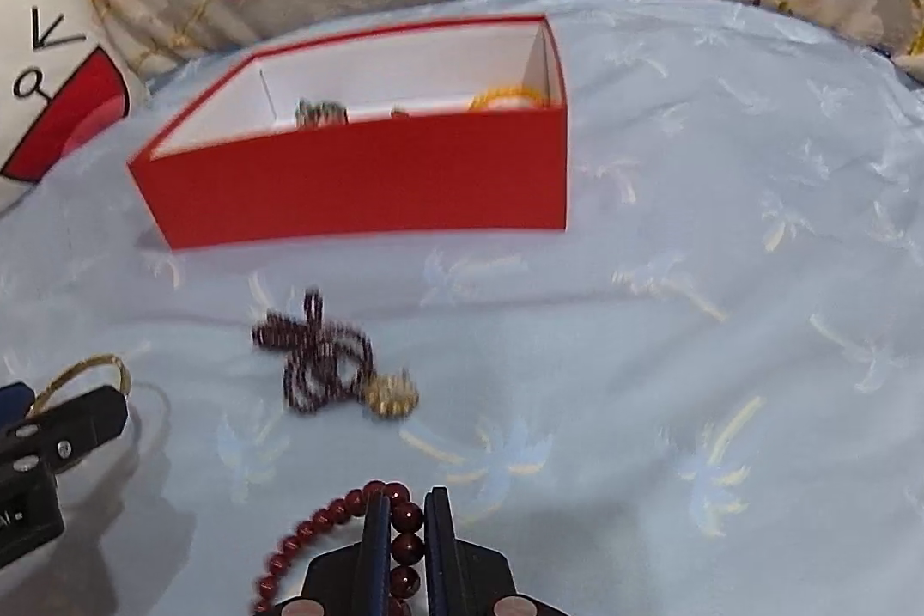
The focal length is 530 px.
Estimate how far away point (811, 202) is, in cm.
23.1
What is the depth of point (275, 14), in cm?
49.6
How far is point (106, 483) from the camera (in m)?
0.193
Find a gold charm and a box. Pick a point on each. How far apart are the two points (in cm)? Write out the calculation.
Gold charm: pixel (388, 395), depth ≈ 19.1 cm
Box: pixel (231, 171), depth ≈ 24.3 cm
Gap in the image plane ≈ 13.7 cm
Depth gap = 24.3 - 19.1 = 5.2 cm
Total distance = √(gap in the image plane² + depth gap²) = √(13.7² + 5.2²) = 14.7 cm
